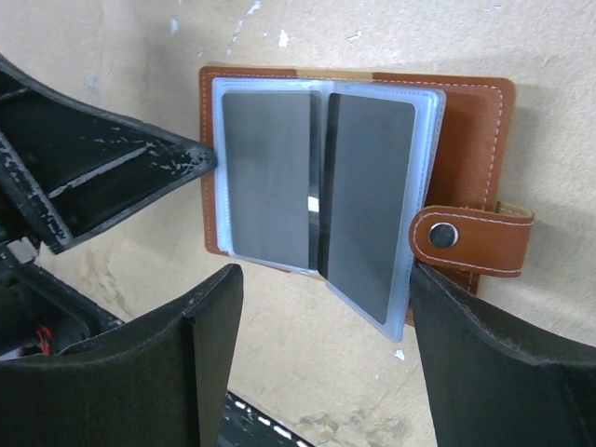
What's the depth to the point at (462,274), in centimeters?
13.5 cm
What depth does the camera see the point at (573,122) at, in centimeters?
13.6 cm
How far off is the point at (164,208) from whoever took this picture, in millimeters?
270 mm
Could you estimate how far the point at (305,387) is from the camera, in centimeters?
24.6 cm
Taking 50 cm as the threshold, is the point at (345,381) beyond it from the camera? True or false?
false
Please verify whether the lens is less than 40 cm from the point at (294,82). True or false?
true
